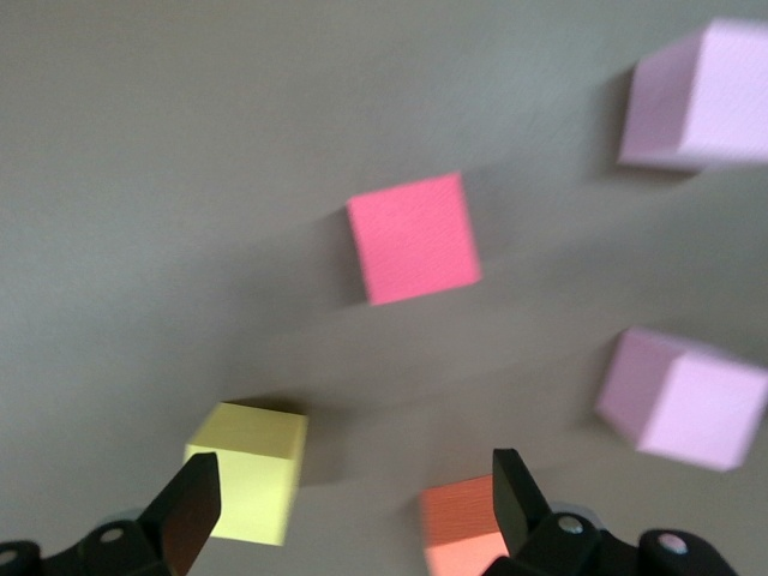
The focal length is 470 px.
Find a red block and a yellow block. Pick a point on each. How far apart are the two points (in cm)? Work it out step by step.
Red block: at (412, 228), depth ~ 24.8 cm
Yellow block: at (257, 443), depth ~ 28.7 cm
Offset in the image plane ~ 15.8 cm
Depth offset = 28.7 - 24.8 = 3.9 cm
Straight-line distance = sqrt(offset in the image plane**2 + depth offset**2) = sqrt(15.8**2 + 3.9**2) = 16.3 cm
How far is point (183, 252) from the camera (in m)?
0.310
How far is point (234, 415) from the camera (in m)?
0.316
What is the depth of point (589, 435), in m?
0.339
